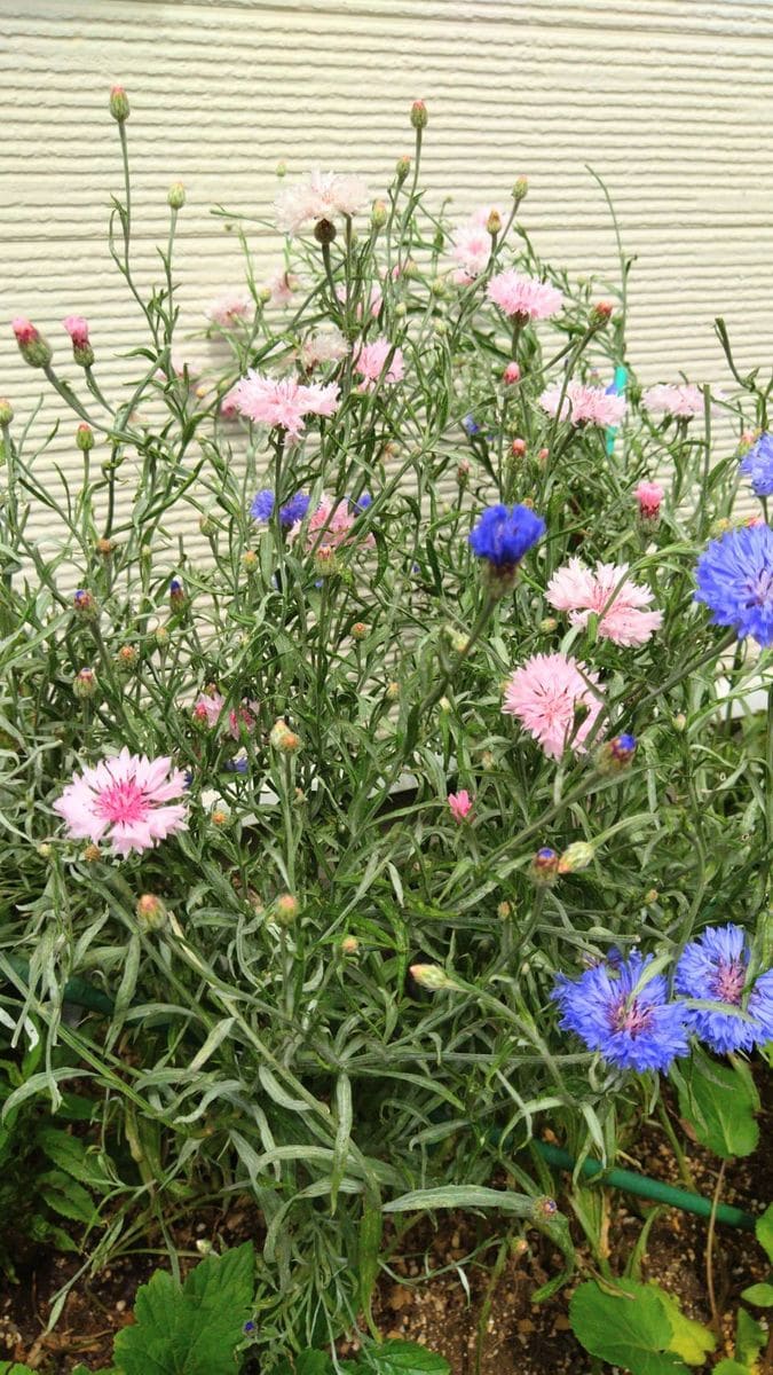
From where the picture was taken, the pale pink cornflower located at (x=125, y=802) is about 425 millimeters away.
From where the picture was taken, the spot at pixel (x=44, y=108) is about 633 millimeters away.
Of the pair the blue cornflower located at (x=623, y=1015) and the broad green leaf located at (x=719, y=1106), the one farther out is the broad green leaf.
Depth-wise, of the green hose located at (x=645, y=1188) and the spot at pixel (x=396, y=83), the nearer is the green hose located at (x=645, y=1188).
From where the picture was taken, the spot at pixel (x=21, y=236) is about 656 millimeters away.
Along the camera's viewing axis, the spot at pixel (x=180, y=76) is 657 millimeters out.
